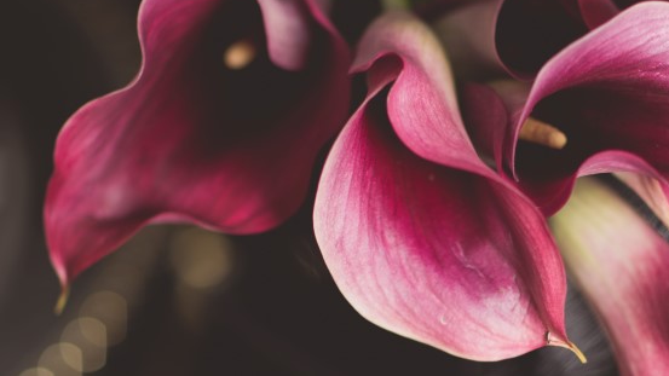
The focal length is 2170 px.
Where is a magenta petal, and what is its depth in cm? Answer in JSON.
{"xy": [431, 215], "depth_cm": 44.1}
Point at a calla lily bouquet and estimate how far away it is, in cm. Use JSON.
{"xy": [486, 108], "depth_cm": 45.5}
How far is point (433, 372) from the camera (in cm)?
52.4
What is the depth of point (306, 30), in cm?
47.7
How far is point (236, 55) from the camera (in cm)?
47.3
